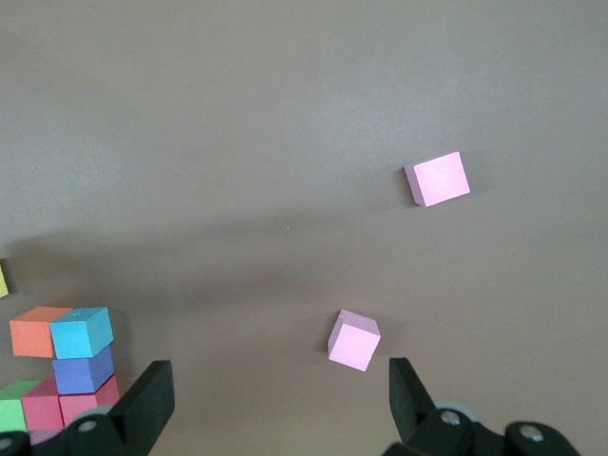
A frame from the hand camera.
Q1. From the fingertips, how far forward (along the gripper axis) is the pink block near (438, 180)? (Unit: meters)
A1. 0.341

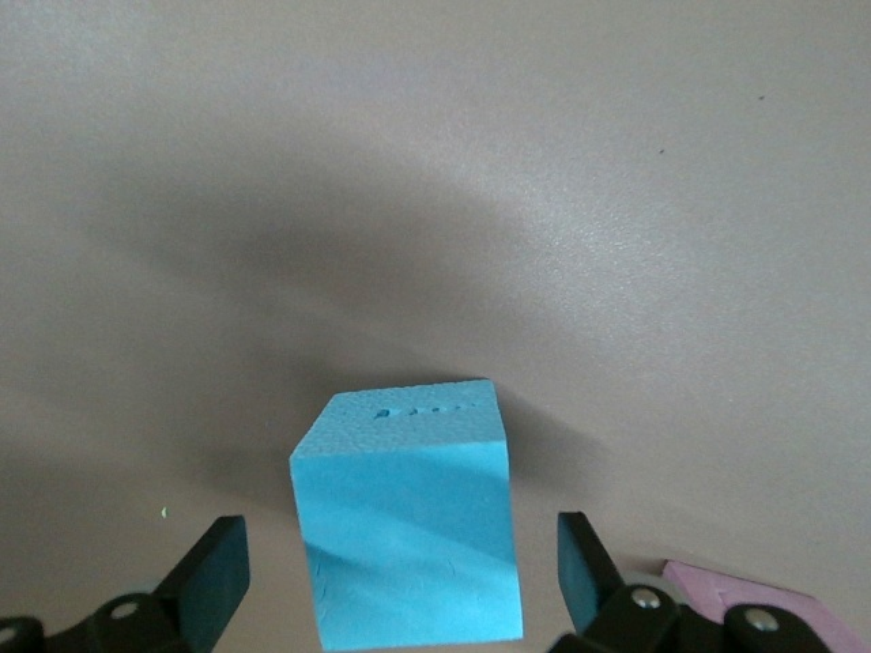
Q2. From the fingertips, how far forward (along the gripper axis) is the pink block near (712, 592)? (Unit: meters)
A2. 0.023

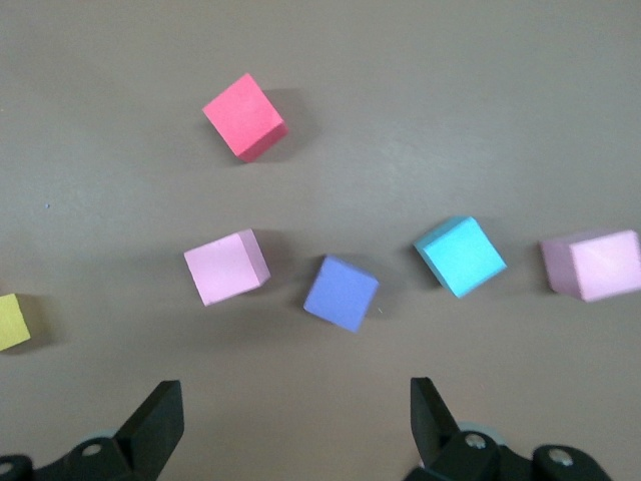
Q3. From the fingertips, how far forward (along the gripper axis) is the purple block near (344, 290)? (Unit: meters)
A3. 0.231

